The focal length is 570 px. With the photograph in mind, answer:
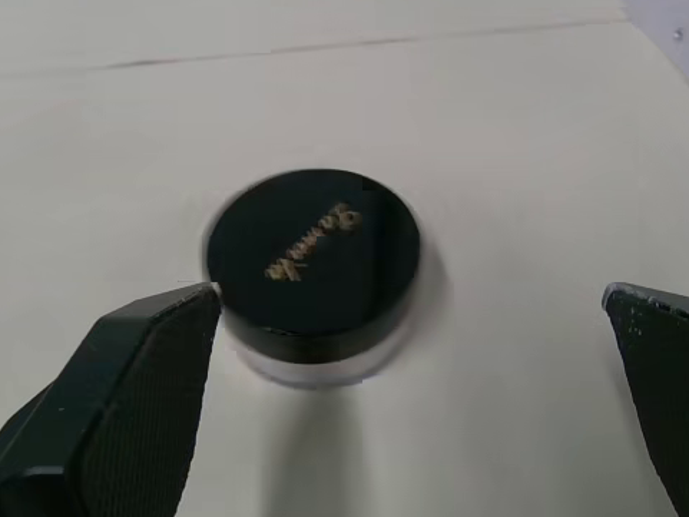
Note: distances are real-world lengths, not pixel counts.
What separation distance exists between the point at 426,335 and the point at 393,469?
36 mm

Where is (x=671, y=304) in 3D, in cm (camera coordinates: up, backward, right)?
(-0.7, -8.1, 4.8)

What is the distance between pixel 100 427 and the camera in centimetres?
5.9

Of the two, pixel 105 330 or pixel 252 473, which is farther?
pixel 252 473

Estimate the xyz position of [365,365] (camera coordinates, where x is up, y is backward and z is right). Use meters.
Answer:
(-0.026, -0.137, 0.005)

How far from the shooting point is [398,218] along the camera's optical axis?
14.1 cm

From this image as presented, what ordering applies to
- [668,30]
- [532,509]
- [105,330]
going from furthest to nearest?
[668,30] > [532,509] > [105,330]

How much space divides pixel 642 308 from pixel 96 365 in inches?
3.09

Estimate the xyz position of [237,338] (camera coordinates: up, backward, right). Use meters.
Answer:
(-0.019, -0.137, -0.026)

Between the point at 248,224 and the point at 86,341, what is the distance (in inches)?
2.90

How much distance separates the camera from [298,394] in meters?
0.137

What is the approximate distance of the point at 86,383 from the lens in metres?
0.064

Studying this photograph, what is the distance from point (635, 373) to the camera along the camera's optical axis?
0.292 feet

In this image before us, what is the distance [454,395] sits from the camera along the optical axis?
5.26 inches

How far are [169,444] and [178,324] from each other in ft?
0.053

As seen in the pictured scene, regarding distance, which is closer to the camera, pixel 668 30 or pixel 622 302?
pixel 622 302

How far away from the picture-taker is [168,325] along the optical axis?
0.077 meters

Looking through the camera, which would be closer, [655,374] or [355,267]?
[655,374]

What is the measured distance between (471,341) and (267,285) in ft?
0.176

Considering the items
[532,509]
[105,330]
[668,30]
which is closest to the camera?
[105,330]

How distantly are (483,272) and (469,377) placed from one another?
0.111 ft

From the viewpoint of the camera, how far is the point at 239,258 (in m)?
0.136

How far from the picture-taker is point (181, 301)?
0.085m
